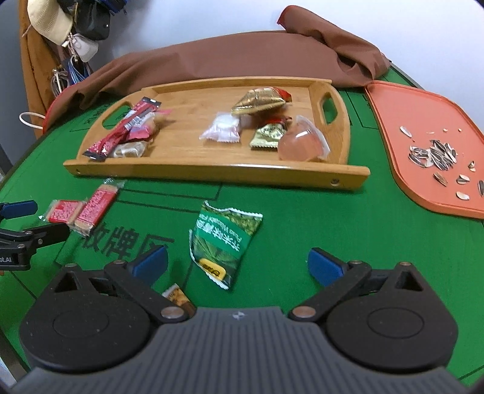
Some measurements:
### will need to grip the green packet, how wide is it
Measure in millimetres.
roughly 42 mm

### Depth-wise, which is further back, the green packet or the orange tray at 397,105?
the orange tray

